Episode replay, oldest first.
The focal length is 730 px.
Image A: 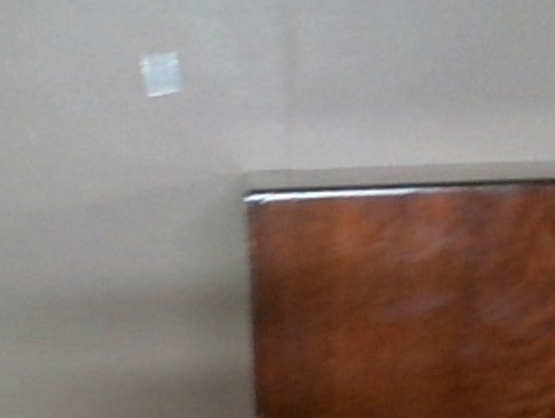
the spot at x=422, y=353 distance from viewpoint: 35.7 cm.
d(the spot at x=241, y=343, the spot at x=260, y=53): 22.0 cm.
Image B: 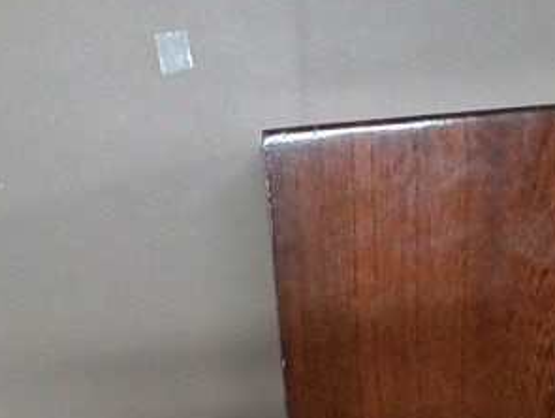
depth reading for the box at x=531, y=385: 35.7 cm.
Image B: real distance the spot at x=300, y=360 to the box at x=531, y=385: 11.5 cm.
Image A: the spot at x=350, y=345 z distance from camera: 35.4 cm.
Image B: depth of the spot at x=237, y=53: 55.3 cm.
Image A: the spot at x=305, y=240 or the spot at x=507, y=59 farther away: The spot at x=507, y=59.
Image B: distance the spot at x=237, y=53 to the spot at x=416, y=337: 28.4 cm.
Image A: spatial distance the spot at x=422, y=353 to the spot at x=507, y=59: 29.0 cm.
